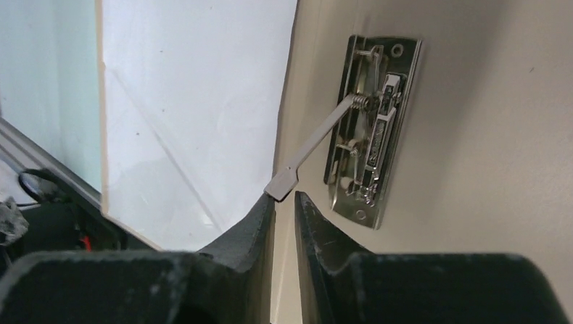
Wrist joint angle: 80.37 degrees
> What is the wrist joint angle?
The wrist joint angle is 80.37 degrees.
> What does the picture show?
A dark two-fingered gripper is holding the end of a metal lever on a clip mechanism that rests on a tan surface.
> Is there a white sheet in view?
Yes, on the left side.
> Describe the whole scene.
A dark gripper reaches in from the bottom of the view, with a metal lever at its fingertips. The lever belongs to a shiny metal clip on a tan surface, next to a white sheet. On the far left there is a pale green area, a metal bar and some dark, blurry items.
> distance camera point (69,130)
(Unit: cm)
35.1 centimeters.
